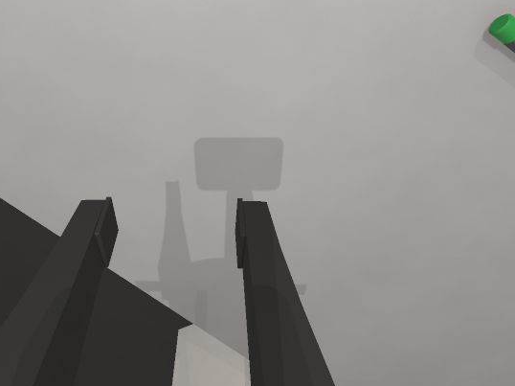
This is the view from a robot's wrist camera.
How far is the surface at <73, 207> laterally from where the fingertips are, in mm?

It comes to 92 mm left.

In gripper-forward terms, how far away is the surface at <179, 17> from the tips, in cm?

It's 11 cm.

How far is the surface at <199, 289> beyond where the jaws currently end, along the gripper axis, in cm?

12 cm ahead.

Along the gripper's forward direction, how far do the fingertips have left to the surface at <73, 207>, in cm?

Around 12 cm forward.

